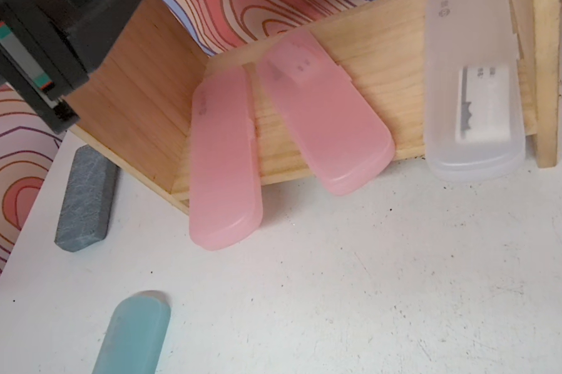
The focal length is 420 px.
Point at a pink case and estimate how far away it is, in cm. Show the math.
Pixel: (337, 131)
Endpoints: (291, 135), (355, 87)
Size in the image = sqrt((355 - 291)^2 + (135 - 87)^2) = 80 px
True size: about 7.6 cm
Depth = focal length * true size / size in the image = 420 * 7.6 / 80 = 39.9 cm
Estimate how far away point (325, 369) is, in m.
0.375
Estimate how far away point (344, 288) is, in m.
0.407
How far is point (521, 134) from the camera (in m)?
0.313
